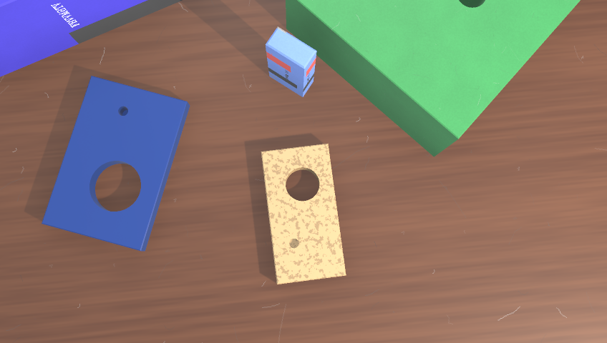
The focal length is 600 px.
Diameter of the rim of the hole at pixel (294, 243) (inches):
0.2
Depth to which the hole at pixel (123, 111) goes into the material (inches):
0.3
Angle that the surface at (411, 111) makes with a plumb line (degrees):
0
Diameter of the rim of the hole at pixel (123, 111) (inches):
0.2
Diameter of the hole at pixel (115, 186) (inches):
1.1
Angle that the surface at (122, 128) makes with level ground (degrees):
0
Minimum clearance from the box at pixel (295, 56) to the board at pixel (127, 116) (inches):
1.9
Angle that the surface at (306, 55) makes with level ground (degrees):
1
